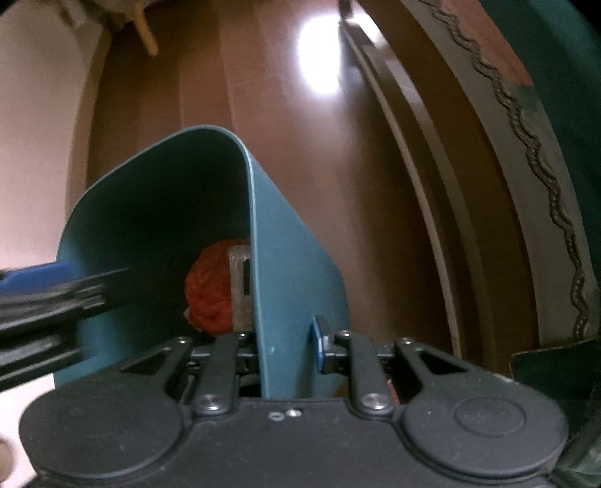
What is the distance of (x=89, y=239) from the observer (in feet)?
0.564

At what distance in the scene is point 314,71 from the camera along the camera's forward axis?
523 mm

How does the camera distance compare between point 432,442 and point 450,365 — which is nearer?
point 432,442

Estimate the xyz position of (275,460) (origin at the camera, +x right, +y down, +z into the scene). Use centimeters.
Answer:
(-0.5, 3.6, 4.0)

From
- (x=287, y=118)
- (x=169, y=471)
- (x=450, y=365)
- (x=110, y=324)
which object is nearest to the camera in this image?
(x=169, y=471)

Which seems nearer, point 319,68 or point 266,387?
point 266,387

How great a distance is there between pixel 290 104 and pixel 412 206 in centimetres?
31.8

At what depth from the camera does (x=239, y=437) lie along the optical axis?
0.045m

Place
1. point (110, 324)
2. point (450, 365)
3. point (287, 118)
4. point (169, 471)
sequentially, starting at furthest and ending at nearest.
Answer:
1. point (287, 118)
2. point (110, 324)
3. point (450, 365)
4. point (169, 471)

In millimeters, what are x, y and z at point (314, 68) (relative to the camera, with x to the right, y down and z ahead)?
(23, -421, 524)

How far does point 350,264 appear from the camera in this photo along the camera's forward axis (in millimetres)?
464

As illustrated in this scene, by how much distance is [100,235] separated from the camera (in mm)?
180

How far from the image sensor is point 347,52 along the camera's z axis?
52.7 cm

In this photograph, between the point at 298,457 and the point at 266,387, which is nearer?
the point at 298,457

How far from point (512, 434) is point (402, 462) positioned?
2.6 centimetres

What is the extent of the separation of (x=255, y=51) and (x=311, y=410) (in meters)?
0.733

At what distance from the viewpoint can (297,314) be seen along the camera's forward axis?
13.2 centimetres

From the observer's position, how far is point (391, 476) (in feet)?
0.118

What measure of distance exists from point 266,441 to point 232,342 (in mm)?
52

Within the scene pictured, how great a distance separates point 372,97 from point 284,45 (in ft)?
0.873

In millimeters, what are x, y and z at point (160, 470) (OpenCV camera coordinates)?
(-26, 38, 34)

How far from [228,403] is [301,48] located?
715 mm

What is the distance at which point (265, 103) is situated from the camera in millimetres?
517
